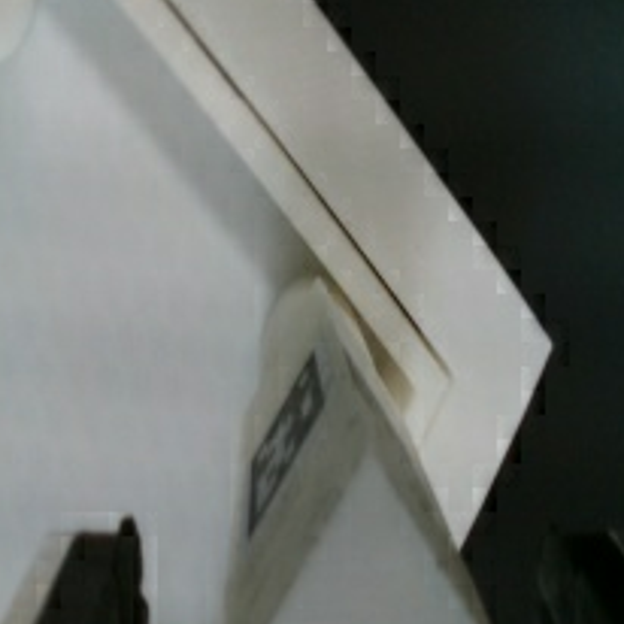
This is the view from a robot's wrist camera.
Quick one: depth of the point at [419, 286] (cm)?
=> 12.6cm.
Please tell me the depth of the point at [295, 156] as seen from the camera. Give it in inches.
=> 4.7in.
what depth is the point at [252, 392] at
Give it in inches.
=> 5.9in.
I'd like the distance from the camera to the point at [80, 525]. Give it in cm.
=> 15.1cm.
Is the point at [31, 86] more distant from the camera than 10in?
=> No.
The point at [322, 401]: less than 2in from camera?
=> No.
